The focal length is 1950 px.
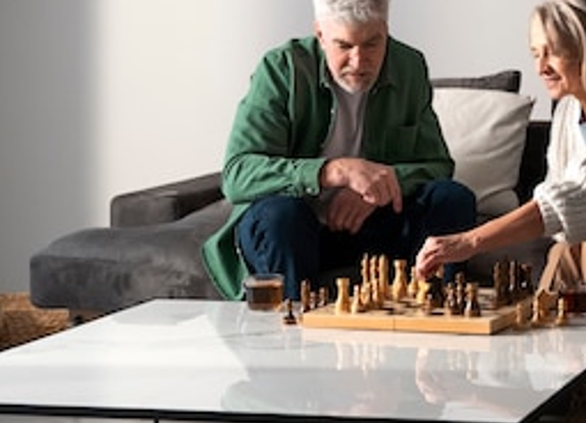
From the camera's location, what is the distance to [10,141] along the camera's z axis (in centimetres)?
620

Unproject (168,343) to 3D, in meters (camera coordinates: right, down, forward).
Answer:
(-0.21, 0.22, 3.35)

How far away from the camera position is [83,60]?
20.0 feet

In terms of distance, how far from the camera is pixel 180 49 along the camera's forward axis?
19.6 ft

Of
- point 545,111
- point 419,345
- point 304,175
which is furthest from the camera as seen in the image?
point 545,111

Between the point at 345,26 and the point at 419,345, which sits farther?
the point at 345,26

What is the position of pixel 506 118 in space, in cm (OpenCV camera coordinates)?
(54, -23, 491)

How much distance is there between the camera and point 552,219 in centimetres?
363

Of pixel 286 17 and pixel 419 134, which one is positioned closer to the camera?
pixel 419 134

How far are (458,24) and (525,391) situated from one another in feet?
9.86

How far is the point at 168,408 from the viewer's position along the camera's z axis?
109 inches

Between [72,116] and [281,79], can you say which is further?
[72,116]

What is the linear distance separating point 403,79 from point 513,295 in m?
0.81

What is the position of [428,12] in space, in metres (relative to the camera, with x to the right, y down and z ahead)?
(0.40, -0.58, 5.71)

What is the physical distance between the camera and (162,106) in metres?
6.03

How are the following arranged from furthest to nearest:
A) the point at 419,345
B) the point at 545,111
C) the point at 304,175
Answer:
the point at 545,111 > the point at 304,175 > the point at 419,345

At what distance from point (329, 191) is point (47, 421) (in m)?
0.88

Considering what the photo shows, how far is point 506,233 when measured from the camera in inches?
143

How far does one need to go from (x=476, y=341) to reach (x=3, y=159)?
3.20 meters

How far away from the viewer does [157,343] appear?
3357mm

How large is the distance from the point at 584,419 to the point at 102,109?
271cm

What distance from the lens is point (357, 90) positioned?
13.5 feet

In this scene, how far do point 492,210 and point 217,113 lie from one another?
4.68 ft
